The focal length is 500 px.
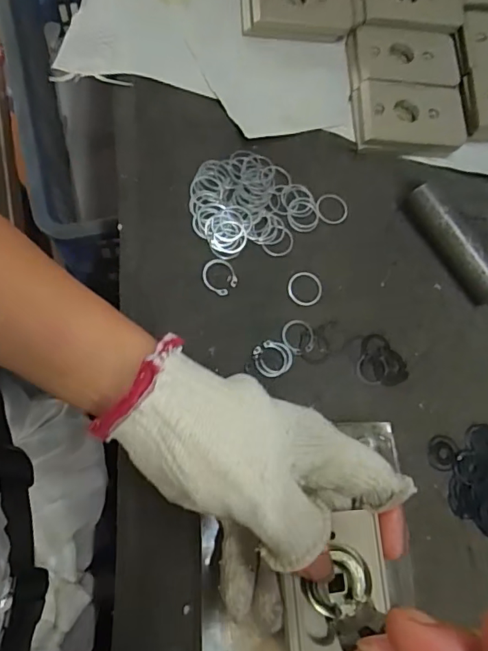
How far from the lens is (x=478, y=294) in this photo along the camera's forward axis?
353 mm

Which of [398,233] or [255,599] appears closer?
[255,599]

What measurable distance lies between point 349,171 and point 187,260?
14.1cm

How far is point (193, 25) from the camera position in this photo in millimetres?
389

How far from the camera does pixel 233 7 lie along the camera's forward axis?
0.40 metres

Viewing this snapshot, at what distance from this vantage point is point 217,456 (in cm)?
20.5

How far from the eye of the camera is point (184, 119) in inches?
14.28

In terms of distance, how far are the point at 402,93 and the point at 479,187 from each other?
0.298 feet

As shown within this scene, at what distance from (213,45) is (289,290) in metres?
0.20

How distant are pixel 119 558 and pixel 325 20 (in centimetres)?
40.7

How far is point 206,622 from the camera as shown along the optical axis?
0.28m

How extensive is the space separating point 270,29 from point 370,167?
132 mm

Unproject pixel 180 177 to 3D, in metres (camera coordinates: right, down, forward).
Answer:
(-0.045, -0.103, 0.351)

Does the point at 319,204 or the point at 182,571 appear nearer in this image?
the point at 182,571

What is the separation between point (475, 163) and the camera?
1.273ft

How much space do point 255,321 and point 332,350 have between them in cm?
5.6

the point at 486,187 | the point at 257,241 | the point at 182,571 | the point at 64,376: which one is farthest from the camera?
the point at 486,187

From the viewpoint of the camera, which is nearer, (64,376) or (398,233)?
(64,376)

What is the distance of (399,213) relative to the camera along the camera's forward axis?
0.38 m

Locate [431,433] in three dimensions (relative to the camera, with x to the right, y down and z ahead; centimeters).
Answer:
(12.3, 7.2, 33.4)

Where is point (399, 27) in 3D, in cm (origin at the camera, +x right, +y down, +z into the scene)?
(11.8, -22.6, 39.2)

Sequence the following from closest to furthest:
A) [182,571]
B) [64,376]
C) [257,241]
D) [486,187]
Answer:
[64,376] → [182,571] → [257,241] → [486,187]

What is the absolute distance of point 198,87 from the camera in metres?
0.37
